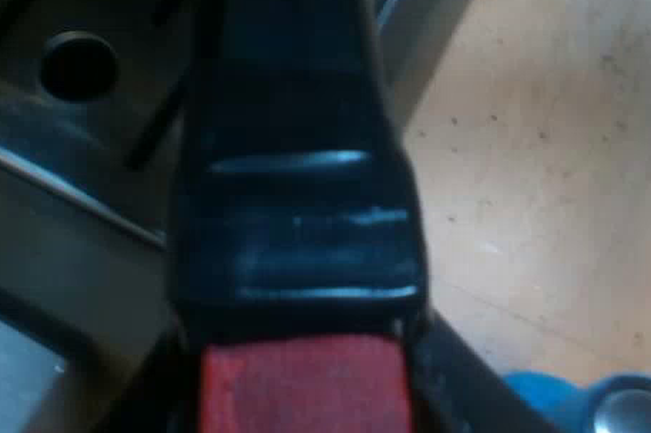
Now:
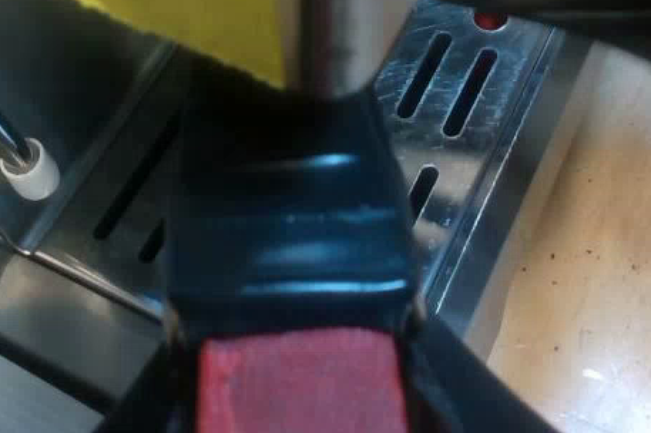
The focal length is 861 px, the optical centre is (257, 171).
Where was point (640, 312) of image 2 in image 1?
[546, 184]
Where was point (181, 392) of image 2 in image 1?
on the gripper
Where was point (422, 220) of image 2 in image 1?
hidden
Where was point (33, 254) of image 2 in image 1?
out of view
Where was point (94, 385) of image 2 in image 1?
out of view
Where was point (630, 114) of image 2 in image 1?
out of view
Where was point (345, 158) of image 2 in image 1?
moved
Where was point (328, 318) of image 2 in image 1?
moved
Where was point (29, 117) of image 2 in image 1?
out of view
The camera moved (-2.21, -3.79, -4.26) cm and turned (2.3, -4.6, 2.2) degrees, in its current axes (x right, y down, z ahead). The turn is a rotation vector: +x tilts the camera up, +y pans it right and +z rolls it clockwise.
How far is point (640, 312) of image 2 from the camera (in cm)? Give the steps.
Match in image 1: (546, 184)
Lens distortion: small
With the camera's turn undone = (546, 184) rotated by (-2.3, 4.6, -2.2) degrees = (627, 207)
Shift in y = 207 - 312 = -105 px
Pixels from centre = 207 - 171 = 36 px
Depth = (focal length × move down - pixels from centre × move ahead) / shift = (861 × (-3.79) - 36 × (-4.26)) / (-105) = (-3263.19 - (-153.36)) / (-105) = -3109.83 / (-105) = 29.6 cm
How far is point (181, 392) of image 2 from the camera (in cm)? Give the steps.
Match in image 1: it moves with the camera, so can't triangulate
Estimated depth ≈ 9.5 cm
